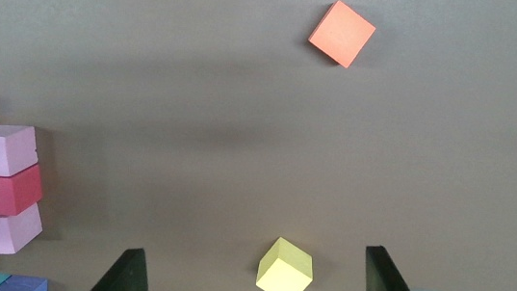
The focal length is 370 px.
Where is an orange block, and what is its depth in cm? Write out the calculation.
Location: (342, 33)
Opposite edges: (327, 53), (357, 13)
Size in the image = √((357 − 327)² + (53 − 13)²) = 50 px
Actual size ≈ 6.1 cm
Distance = focal length × actual size / size in the image = 370 × 6.1 / 50 = 45.1 cm
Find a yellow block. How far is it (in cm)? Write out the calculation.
Location: (284, 270)
Opposite edges: (262, 257), (306, 285)
Size in the image = √((306 − 262)² + (285 − 257)²) = 52 px
Actual size ≈ 8.1 cm
Distance = focal length × actual size / size in the image = 370 × 8.1 / 52 = 57.6 cm
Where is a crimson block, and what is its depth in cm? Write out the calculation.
Location: (0, 195)
Opposite edges: (5, 177), (12, 215)
Size in the image = √((12 − 5)² + (215 − 177)²) = 39 px
Actual size ≈ 5.8 cm
Distance = focal length × actual size / size in the image = 370 × 5.8 / 39 = 55.0 cm
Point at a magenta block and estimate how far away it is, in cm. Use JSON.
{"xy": [2, 148], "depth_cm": 51.8}
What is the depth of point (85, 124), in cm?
57.2
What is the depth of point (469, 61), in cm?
52.4
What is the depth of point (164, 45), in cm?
53.8
